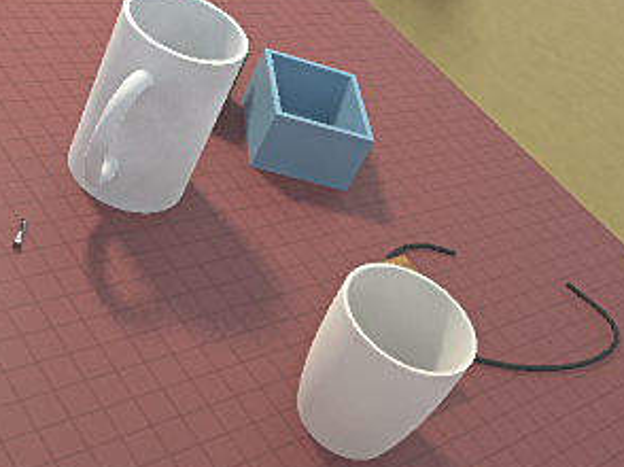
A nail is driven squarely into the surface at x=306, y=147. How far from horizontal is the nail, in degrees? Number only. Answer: 0
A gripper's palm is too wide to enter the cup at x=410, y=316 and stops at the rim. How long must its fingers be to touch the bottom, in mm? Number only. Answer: 72
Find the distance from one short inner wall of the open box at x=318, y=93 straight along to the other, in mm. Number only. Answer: 71
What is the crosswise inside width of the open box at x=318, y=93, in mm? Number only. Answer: 61
